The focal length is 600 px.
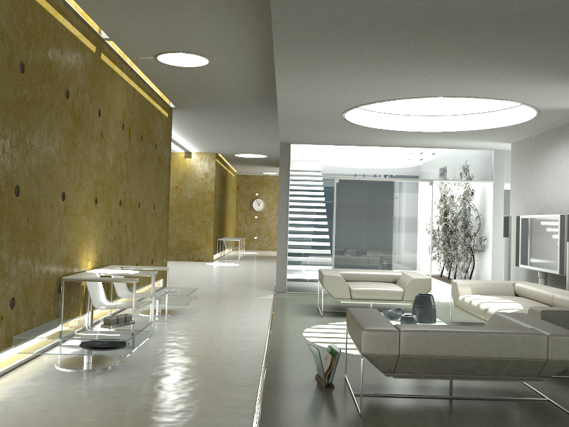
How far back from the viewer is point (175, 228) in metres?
18.0

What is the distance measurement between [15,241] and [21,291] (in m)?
0.44

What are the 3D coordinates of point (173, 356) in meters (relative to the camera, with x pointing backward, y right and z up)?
(-5.50, -1.02, -1.31)

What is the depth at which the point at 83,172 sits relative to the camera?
6.34 metres

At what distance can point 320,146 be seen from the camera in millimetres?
10826

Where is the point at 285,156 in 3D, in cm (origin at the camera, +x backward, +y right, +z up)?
(-1083, 2, 103)

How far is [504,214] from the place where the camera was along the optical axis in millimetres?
10996

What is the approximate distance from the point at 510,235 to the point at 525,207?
0.49 m

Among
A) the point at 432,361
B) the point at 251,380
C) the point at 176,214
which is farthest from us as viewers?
the point at 176,214

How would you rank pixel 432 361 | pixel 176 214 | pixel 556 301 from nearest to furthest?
1. pixel 432 361
2. pixel 556 301
3. pixel 176 214

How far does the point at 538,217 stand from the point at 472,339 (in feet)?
16.4

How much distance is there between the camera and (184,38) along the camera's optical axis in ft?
22.0

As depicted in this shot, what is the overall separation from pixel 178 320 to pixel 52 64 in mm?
3466

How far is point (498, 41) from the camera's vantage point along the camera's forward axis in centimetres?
456

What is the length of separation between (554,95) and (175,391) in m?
4.88

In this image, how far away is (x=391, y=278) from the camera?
8.77 m

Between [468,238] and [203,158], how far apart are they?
9271mm

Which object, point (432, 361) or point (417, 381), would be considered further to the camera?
point (417, 381)

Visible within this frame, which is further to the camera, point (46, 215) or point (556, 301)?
point (556, 301)

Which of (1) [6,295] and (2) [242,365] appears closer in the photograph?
(1) [6,295]

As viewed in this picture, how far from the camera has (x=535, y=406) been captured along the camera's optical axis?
14.0 feet

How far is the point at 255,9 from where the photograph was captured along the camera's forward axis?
5713 millimetres

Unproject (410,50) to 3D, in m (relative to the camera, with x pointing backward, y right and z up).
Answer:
(-4.85, 1.04, 1.34)
